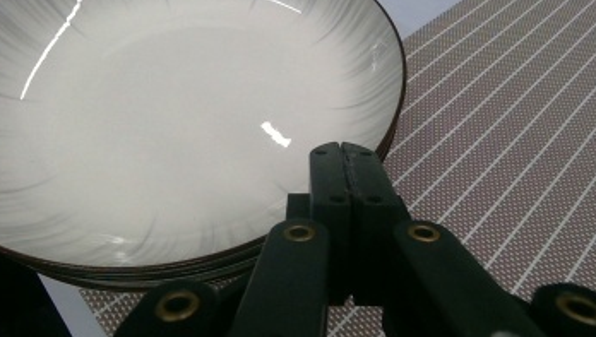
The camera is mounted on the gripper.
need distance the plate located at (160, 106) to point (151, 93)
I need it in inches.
0.4 in
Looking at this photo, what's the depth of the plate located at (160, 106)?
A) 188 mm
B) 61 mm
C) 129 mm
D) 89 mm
A
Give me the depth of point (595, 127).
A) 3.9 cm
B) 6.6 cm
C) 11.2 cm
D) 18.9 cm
D
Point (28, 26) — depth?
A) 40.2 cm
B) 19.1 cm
B
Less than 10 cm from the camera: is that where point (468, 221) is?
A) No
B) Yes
A
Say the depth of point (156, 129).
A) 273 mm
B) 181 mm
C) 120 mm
B
